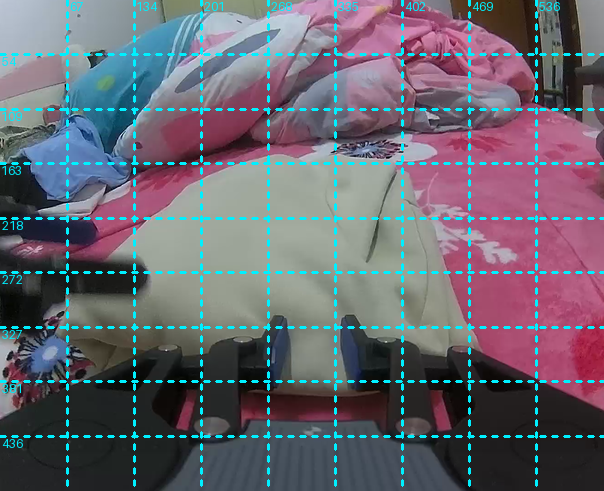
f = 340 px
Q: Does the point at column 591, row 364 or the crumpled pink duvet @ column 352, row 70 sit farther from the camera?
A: I'd go with the crumpled pink duvet @ column 352, row 70.
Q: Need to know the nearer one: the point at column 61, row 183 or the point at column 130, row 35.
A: The point at column 61, row 183 is closer to the camera.
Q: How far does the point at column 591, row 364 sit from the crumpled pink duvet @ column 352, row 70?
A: I'd say 63.2 centimeters.
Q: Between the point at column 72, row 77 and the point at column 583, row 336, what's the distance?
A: Close to 163.1 centimeters.
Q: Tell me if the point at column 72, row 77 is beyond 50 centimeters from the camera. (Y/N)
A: Y.
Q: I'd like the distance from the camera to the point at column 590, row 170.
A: Depth: 36.7 centimeters.
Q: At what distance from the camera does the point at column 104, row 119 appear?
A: About 72.4 centimeters from the camera.
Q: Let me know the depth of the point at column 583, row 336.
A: I'd estimate 15.0 centimeters.
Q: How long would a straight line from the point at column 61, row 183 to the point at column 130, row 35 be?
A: That's roughly 184.1 centimeters.
